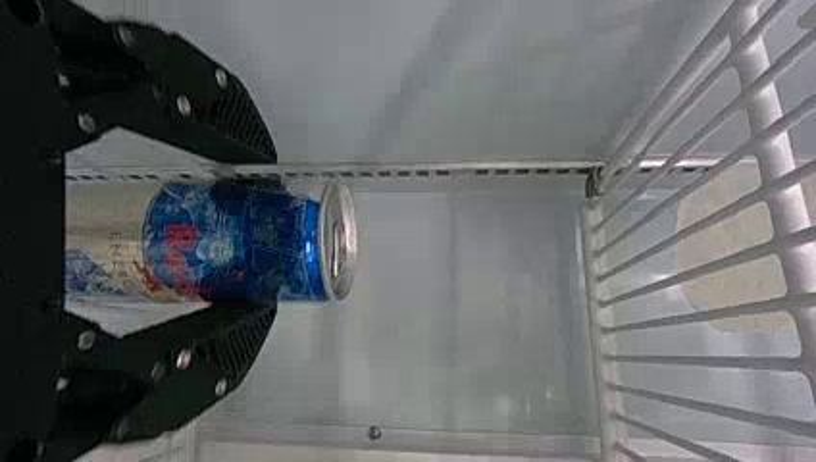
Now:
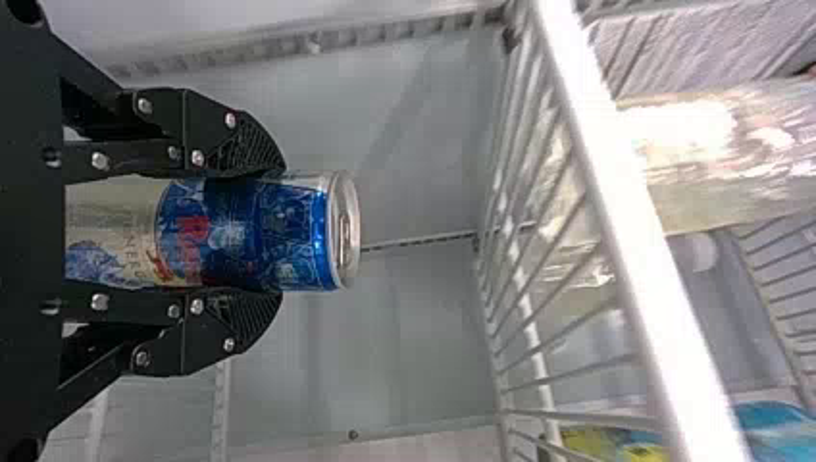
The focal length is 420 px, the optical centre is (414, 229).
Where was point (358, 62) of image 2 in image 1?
out of view
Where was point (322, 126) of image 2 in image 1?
out of view
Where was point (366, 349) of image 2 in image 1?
[408, 315]
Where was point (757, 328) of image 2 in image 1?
out of view
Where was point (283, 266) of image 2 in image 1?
moved
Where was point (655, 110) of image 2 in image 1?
out of view
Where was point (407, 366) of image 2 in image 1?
[463, 349]
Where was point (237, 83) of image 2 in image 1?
out of view
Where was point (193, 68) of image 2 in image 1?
out of view
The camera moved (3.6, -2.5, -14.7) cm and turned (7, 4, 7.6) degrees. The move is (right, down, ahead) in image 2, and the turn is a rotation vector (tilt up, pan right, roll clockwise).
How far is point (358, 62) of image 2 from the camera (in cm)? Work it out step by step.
In image 1: out of view, so can't triangulate
Depth: about 21.7 cm
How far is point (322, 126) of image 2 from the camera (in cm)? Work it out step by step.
In image 1: out of view, so can't triangulate
Depth: about 26.1 cm
